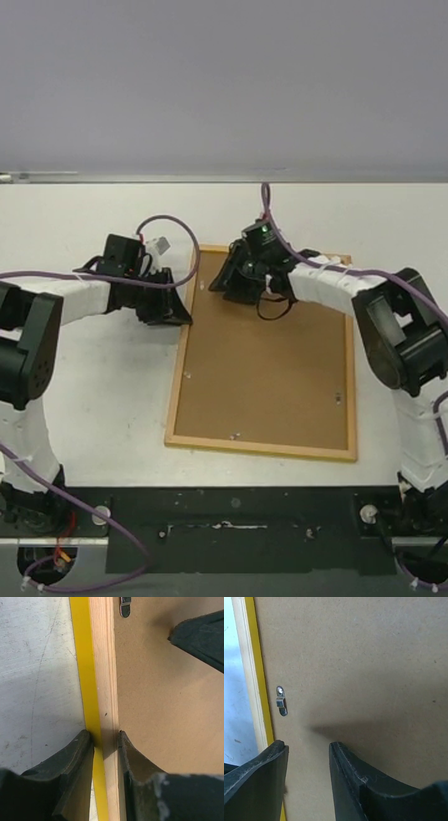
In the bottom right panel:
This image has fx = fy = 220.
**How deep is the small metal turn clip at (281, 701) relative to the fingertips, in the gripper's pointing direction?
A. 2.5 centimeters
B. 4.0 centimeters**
B

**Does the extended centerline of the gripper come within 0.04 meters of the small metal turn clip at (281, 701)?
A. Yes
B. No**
A

